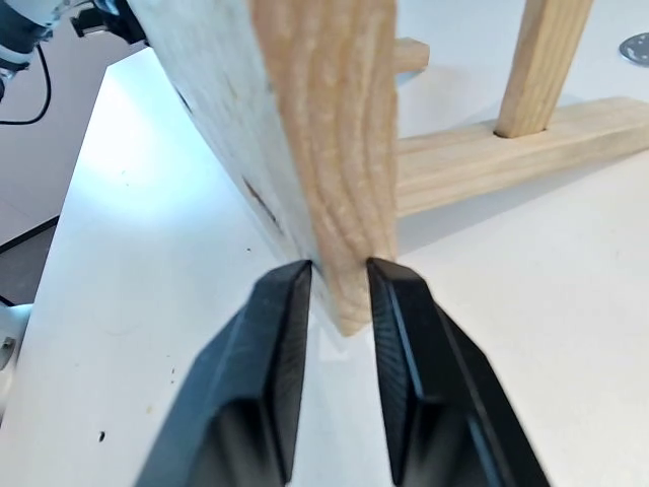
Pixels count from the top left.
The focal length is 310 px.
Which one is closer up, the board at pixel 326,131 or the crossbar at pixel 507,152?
Going with the board.
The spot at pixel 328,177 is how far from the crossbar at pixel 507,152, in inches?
About 5.3 in apart.
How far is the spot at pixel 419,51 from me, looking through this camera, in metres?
0.306 m from the camera.
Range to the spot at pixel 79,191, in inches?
Somewhere near 14.5 in.
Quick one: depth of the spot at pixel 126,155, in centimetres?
I'd estimate 39.0 cm.
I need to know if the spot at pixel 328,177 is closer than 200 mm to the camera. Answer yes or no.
yes
